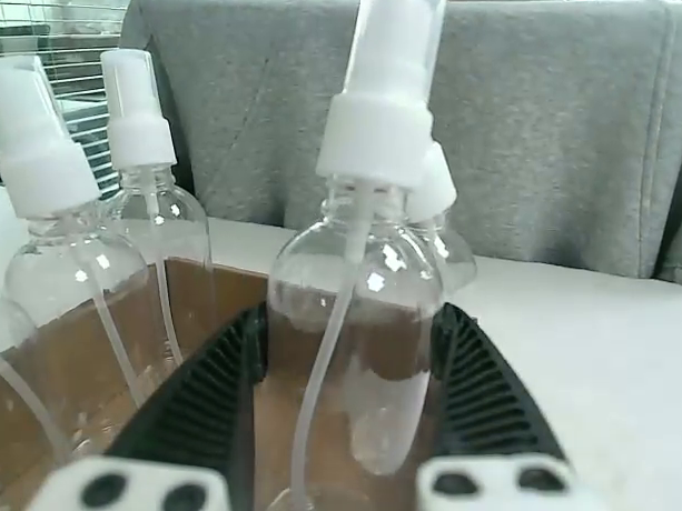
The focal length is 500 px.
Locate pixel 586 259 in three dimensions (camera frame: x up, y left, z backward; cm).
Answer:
(-0.3, -20.4, -41.3)

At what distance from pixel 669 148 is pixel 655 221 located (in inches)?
2.28

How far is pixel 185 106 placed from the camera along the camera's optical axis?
0.461 metres

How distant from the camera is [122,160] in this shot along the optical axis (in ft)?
0.653

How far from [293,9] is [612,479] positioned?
0.350 meters

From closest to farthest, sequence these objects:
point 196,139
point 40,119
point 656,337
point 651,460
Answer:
1. point 40,119
2. point 651,460
3. point 656,337
4. point 196,139

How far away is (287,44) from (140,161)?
0.772ft

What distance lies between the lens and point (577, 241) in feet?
1.330

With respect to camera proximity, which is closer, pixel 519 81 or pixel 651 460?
pixel 651 460

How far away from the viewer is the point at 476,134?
376 mm

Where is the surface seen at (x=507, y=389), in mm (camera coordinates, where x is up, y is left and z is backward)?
(-27, -33, -100)

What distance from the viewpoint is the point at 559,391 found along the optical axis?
0.940ft

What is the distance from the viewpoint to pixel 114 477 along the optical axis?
0.075 meters

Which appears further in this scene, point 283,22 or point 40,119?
point 283,22

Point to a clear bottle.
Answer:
(359, 266)

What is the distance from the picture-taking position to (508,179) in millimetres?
387

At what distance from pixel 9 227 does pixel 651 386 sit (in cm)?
54.5

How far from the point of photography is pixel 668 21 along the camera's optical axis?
12.33 inches
